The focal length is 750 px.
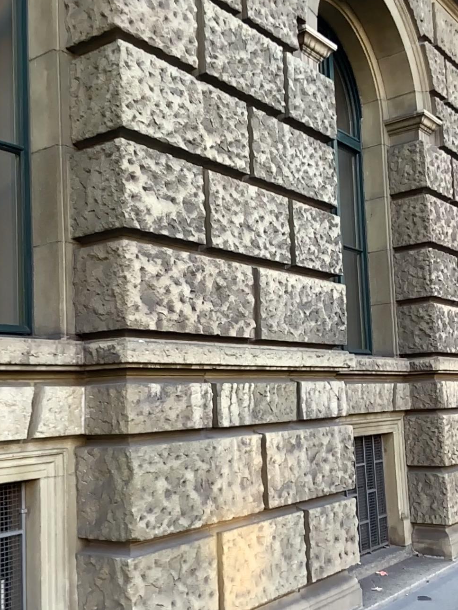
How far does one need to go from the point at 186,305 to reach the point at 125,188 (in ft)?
2.30

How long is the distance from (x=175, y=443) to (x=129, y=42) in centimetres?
210

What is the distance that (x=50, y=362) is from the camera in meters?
3.56

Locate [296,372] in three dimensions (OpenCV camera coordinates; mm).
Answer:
(436, 441, 4862)

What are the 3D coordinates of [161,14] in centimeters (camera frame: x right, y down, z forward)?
(-37, -159, 417)

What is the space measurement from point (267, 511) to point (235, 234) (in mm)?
1660

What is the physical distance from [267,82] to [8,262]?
2018mm

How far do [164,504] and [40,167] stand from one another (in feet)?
6.15

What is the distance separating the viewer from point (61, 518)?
12.0ft

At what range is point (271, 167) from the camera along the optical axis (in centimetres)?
486

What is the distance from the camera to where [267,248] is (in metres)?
4.73

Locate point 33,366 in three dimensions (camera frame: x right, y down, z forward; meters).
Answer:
(-0.90, 0.28, 3.51)

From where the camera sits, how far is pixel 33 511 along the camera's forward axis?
3597mm

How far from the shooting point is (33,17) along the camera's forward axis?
4157 millimetres

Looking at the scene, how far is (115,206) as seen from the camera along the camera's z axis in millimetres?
3799

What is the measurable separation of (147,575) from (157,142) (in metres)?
2.22

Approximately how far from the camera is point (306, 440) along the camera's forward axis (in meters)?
4.90

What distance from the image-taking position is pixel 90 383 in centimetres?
370
